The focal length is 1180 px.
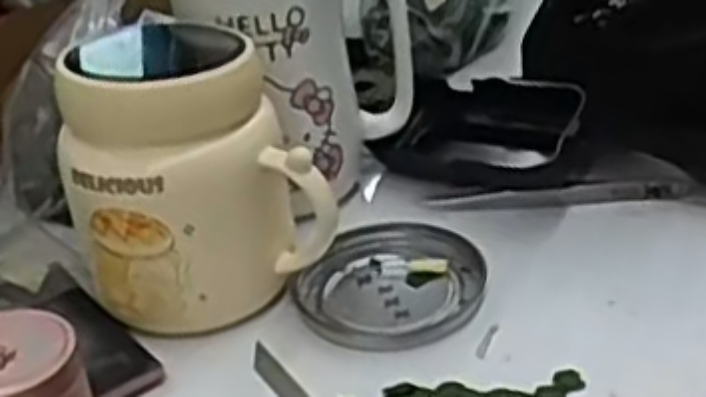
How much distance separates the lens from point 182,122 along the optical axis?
43.7cm

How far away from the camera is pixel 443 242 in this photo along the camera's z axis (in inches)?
20.28

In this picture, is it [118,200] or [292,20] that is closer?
[118,200]

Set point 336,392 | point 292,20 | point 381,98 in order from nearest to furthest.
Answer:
1. point 336,392
2. point 292,20
3. point 381,98

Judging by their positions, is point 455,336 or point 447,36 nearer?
point 455,336

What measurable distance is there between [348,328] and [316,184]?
62 millimetres

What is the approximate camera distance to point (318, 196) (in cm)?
45.8

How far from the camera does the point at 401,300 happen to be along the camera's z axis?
490 millimetres

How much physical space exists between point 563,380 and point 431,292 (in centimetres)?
7.6

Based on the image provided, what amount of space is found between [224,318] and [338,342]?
0.152ft

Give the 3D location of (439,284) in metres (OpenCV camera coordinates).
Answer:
(0.036, 0.036, 0.497)

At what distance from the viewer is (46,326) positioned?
0.387 meters

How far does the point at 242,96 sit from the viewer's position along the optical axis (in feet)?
1.477

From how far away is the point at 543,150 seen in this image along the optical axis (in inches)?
22.41

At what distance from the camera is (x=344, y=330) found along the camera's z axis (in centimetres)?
47.4

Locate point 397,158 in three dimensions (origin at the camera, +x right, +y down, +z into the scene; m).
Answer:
(0.022, -0.019, 0.567)

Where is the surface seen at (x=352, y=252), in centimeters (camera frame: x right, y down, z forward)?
(0.0, 2.4, 51.8)

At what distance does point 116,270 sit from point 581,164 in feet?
0.705

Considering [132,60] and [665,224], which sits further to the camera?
[665,224]

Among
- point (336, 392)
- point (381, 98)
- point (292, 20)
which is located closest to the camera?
point (336, 392)

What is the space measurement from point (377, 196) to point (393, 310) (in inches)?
4.37

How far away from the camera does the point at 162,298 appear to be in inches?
18.20

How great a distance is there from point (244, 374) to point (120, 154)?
0.322ft
